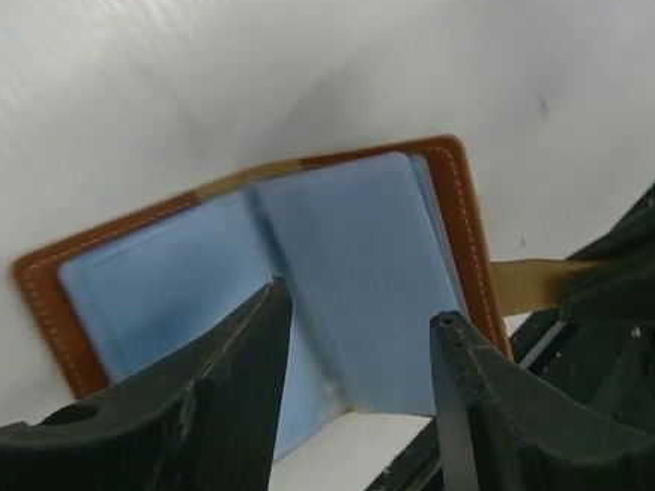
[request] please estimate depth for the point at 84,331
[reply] about 7.1 in
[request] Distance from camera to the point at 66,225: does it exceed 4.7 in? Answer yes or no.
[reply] yes
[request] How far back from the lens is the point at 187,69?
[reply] about 7.6 in
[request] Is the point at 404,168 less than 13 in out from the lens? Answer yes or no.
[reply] yes
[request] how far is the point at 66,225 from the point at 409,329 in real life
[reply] about 4.3 in
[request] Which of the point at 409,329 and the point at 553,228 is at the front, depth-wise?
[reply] the point at 409,329
